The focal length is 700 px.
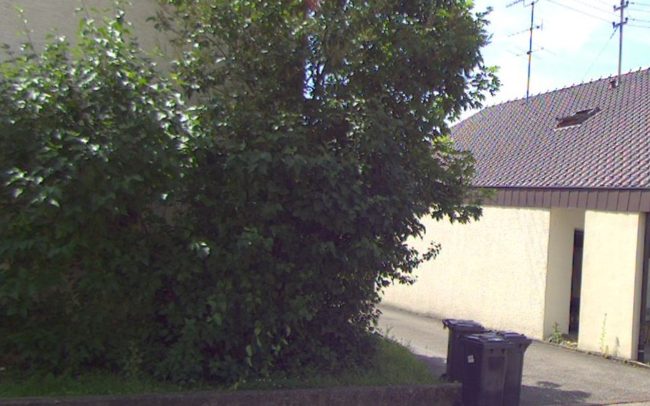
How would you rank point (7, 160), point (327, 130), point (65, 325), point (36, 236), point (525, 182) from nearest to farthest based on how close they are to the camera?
point (36, 236)
point (65, 325)
point (7, 160)
point (327, 130)
point (525, 182)

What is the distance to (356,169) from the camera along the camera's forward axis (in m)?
7.80

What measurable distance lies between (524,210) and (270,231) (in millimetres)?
9170

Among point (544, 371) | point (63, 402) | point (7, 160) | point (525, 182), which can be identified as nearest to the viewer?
point (63, 402)

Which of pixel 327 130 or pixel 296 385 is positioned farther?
pixel 327 130

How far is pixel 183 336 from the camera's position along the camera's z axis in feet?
23.8

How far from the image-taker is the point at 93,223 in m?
6.96

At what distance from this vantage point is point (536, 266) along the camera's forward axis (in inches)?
568

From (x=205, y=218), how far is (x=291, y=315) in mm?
1361

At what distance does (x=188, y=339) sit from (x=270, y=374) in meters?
0.99

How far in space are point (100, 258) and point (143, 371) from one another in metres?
1.20

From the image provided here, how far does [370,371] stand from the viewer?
8.09 m

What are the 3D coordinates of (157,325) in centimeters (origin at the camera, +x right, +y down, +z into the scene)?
(-179, 129, 797)

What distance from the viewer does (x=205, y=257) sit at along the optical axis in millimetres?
7212

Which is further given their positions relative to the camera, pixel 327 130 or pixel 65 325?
pixel 327 130

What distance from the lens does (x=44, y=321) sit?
25.0ft

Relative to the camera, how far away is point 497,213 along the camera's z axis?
15892mm

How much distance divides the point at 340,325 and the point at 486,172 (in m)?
9.88

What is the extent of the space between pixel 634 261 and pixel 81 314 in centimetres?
919

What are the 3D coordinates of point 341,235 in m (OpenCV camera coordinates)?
(0.20, 0.35, 8.10)

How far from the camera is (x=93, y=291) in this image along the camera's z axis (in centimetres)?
706

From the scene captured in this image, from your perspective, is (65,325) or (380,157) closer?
(65,325)

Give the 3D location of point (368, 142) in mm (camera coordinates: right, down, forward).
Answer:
(463, -594, 7381)
